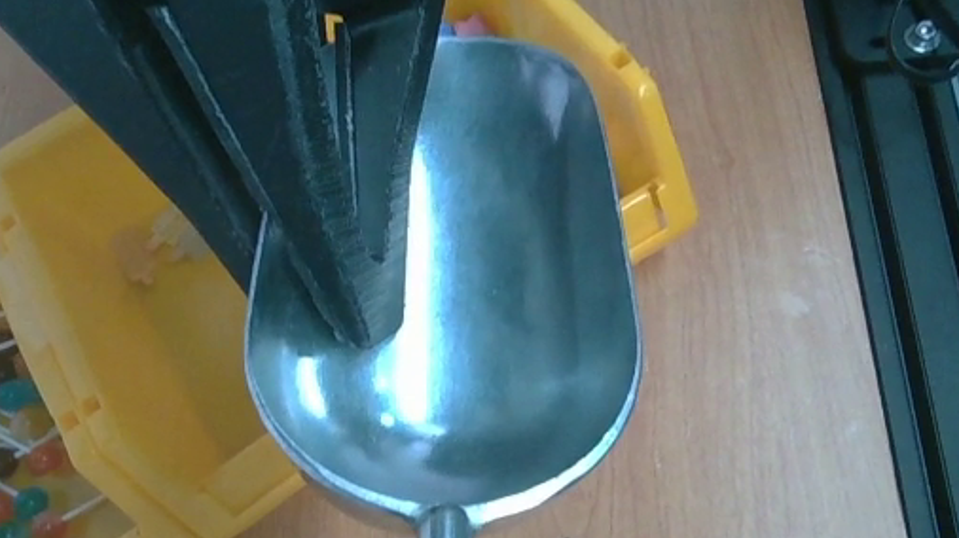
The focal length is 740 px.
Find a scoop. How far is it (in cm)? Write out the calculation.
Location: (442, 430)
Edges: (275, 438), (640, 372)
Size in pixels = √((640 - 275)² + (438 - 372)²) = 371 px
Real size ≈ 5.9 cm
Depth = focal length · real size / size in pixels = 740 · 5.9 / 371 = 11.8 cm
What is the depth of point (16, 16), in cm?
10.7
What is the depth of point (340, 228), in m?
0.12
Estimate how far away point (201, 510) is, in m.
0.29
